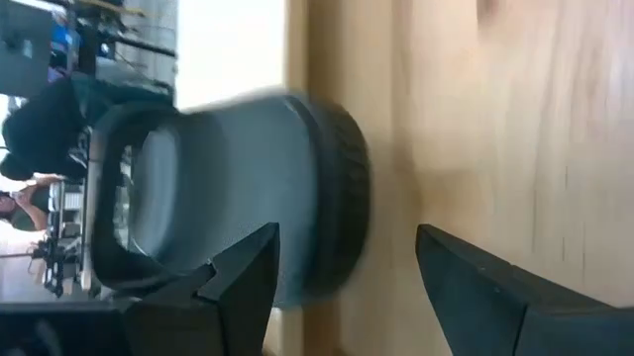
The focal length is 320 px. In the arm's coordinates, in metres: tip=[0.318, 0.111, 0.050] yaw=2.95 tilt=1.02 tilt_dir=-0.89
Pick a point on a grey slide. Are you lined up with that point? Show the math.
Grey slide: pixel (249, 188)
Where the gripper would land if it went straight down: (349, 237)
Gap right in the picture ≈ -0.039 m
Gap up in the picture ≈ 0.022 m
Picture right, in the arm's axes = (cos(yaw), sin(yaw)) = (cos(2.95), sin(2.95)) = (-0.982, 0.190)
Picture up, in the arm's axes = (-sin(yaw), cos(yaw)) = (-0.190, -0.982)
Move = gap right × picture right + gap up × picture up = -0.039 × (-0.982, 0.190) + 0.022 × (-0.190, -0.982) = (0.034, -0.029) m
Goal = tip + move = (0.318, 0.111) + (0.034, -0.029) = (0.352, 0.082) m
Length of the move = √(0.034² + (-0.029)²) = 0.045 m
Lined up (within 0.02 m)? 0.045 ≥ 0.02, so no
